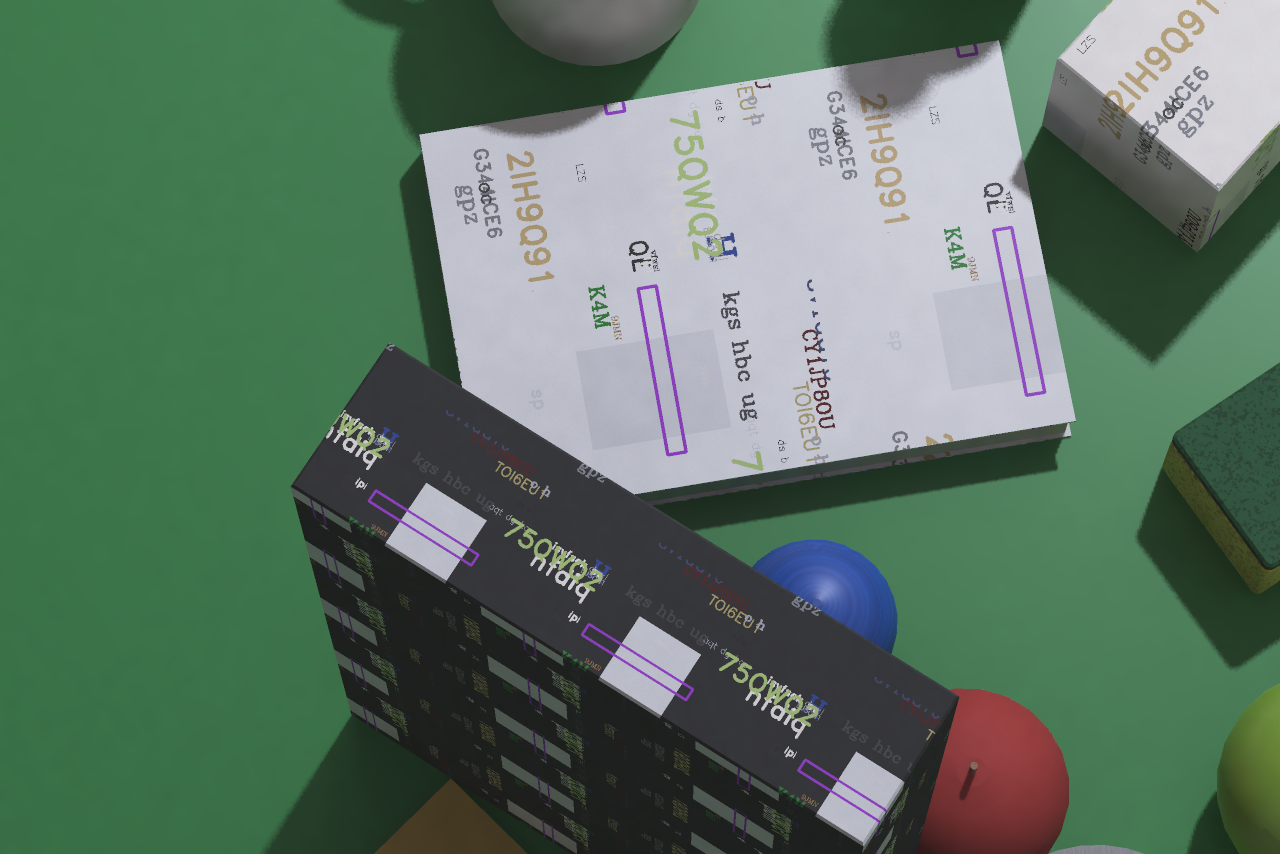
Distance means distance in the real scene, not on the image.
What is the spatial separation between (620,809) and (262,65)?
351mm

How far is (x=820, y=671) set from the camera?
1.431 meters

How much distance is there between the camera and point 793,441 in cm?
174.9

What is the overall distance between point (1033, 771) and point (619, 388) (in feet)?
0.663

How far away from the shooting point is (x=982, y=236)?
1.768 m

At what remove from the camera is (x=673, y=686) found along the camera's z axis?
1430 mm

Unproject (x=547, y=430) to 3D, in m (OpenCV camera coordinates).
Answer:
(-0.032, 0.001, 1.750)

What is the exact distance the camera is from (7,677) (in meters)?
1.747

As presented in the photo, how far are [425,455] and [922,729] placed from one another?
0.162 m

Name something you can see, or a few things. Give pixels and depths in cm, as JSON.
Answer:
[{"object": "book", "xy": [757, 276], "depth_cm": 176.5}]

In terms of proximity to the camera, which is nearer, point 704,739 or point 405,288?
point 704,739

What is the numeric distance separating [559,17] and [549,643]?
1.273 feet

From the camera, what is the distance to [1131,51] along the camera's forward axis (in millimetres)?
1733

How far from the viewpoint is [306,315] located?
5.846 ft

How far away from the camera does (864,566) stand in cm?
171.1

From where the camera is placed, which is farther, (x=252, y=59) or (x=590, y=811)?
(x=252, y=59)

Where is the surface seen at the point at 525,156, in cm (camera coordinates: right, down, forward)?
(-4.0, -9.5, 177.6)

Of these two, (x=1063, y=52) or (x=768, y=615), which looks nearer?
(x=768, y=615)
